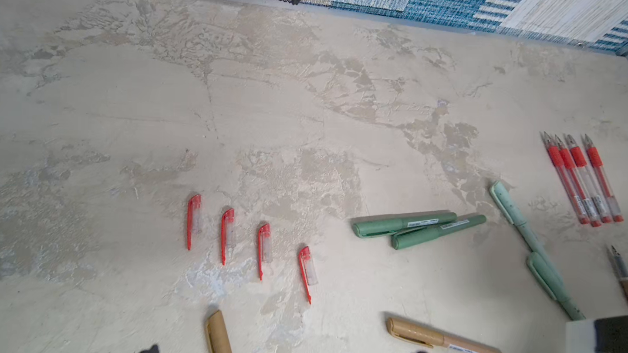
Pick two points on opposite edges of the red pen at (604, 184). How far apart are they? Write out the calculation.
Real size: about 13.7 cm
Endpoints: (585, 135), (619, 221)
Size in the image = sqrt((619 - 585)^2 + (221 - 135)^2) = 92 px
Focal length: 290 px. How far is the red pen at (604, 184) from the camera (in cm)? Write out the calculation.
Depth = focal length * real size / size in the image = 290 * 13.7 / 92 = 43.2 cm
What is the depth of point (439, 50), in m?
0.471
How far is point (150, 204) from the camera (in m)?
0.283
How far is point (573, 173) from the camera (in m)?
0.435
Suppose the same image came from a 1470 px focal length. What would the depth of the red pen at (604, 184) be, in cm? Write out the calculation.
Depth = focal length * real size / size in the image = 1470 * 13.7 / 92 = 218.9 cm
